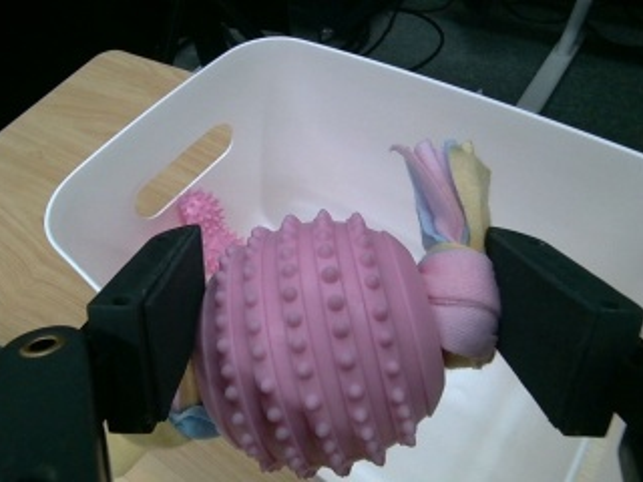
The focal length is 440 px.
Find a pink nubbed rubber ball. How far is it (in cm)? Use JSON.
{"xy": [318, 360], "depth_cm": 6.9}
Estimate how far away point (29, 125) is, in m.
0.492
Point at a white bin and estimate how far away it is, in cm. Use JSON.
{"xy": [318, 105], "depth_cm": 28.9}
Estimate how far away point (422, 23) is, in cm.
161.8
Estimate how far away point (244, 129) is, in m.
0.300
